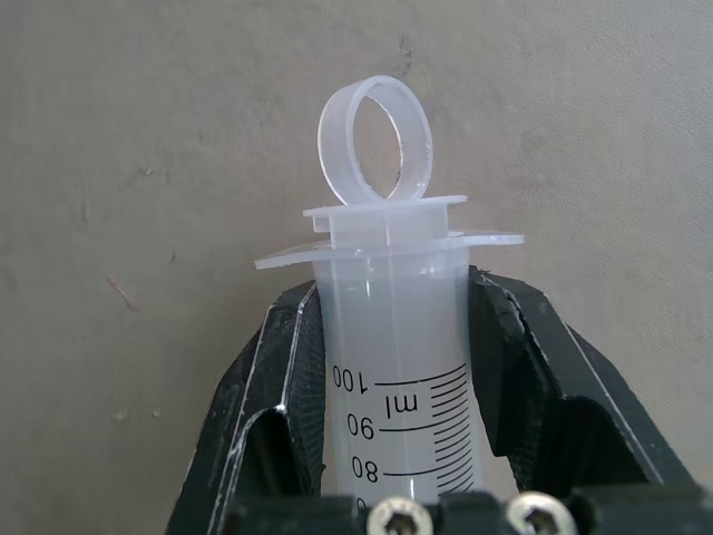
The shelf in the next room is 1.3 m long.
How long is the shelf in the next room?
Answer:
The shelf in the next room is 1.3 m long.
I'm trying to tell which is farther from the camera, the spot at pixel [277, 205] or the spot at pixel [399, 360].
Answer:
The spot at pixel [277, 205].
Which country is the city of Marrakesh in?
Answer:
Marrakesh is in Morocco.
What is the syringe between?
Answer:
The syringe is between the two black gripper jaws.
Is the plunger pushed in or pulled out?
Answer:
The plunger is pushed in.
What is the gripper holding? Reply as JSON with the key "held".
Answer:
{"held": "syringe"}
